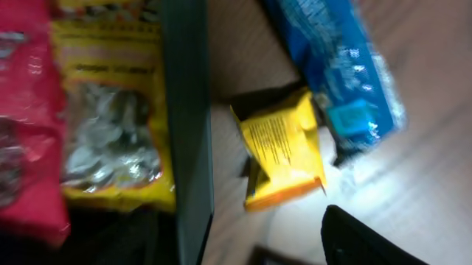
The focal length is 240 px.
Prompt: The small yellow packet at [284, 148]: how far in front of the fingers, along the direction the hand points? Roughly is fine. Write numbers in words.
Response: five centimetres

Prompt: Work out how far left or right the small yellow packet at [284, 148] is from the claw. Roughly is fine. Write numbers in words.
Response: right three centimetres

